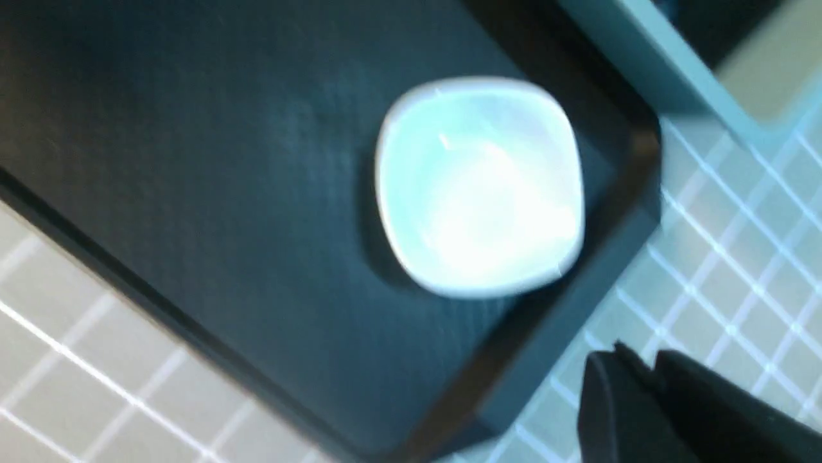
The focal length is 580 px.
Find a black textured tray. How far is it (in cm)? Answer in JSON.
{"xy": [192, 110], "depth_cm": 32.5}
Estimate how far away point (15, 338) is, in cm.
29.7
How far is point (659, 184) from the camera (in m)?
0.384
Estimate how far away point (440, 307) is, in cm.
36.0
